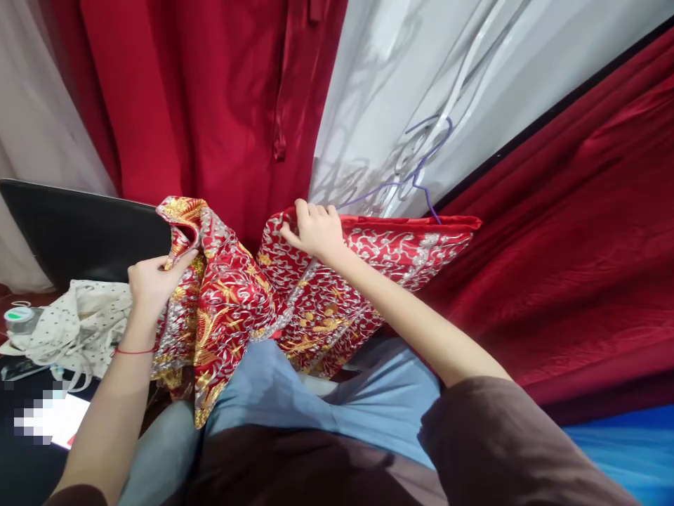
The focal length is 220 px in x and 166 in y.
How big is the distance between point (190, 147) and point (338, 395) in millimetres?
757

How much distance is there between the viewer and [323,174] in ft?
2.181

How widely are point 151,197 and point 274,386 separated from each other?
558 millimetres

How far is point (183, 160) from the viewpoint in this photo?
0.345 metres

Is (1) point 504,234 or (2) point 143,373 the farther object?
(1) point 504,234

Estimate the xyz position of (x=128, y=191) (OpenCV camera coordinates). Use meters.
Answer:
(-0.376, -0.152, 0.319)

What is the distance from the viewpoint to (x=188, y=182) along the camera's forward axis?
1.229 ft

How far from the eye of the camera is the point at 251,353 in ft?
1.606

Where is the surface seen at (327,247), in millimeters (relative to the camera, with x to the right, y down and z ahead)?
(-18, -12, 341)

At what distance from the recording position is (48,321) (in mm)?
293

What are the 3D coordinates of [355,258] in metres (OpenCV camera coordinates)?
(0.023, 0.010, 0.348)

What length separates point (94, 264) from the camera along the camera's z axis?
48.2cm

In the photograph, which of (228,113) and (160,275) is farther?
(228,113)

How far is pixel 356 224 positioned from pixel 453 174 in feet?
1.578

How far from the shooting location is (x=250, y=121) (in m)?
0.350

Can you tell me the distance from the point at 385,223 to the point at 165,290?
1.202ft

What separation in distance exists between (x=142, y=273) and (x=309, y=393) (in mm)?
467

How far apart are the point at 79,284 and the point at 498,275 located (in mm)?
833

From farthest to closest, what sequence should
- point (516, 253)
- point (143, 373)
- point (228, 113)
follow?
point (516, 253) > point (228, 113) > point (143, 373)

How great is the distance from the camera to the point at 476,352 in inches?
11.44

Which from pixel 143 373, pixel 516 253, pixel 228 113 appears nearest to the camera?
pixel 143 373

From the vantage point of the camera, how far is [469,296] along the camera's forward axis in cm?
54.3

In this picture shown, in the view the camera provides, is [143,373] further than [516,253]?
No
